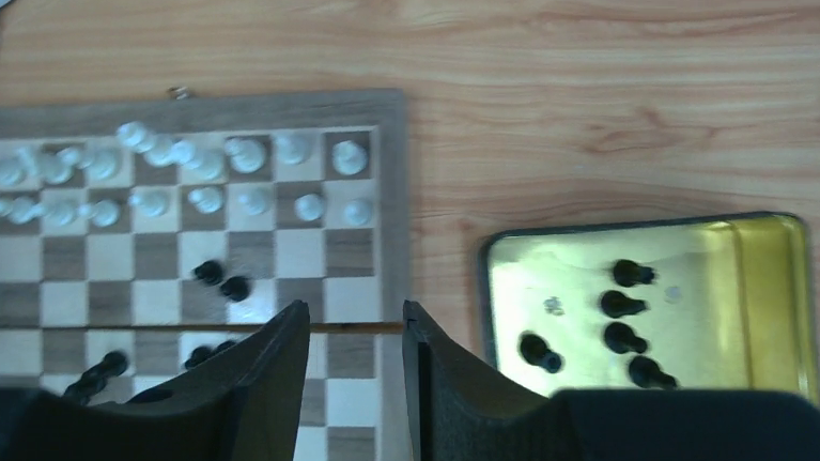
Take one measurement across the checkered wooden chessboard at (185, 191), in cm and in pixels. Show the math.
Physical size ≈ 14.1 cm
Opposite edges: (183, 100), (188, 324)
Size in pixels = sqrt((188 - 183)^2 + (324 - 100)^2) = 224 px
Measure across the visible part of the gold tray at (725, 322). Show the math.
Physical size ≈ 20.5 cm
Opposite edges: (485, 330), (811, 306)
Size in pixels = sqrt((811 - 485)^2 + (330 - 306)^2) = 327 px
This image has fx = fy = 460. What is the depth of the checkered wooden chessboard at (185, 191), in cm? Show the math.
Depth = focal length * physical size / size in pixels = 460 * 14.1 / 224 = 29.0 cm
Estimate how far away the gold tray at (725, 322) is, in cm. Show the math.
Depth = focal length * physical size / size in pixels = 460 * 20.5 / 327 = 28.8 cm
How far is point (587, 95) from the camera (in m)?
0.301
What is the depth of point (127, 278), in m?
0.290
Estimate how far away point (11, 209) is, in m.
0.291
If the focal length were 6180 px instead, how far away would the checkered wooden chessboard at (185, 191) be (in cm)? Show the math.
Depth = focal length * physical size / size in pixels = 6180 * 14.1 / 224 = 389.0 cm
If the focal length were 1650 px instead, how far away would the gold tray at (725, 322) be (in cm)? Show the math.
Depth = focal length * physical size / size in pixels = 1650 * 20.5 / 327 = 103.4 cm
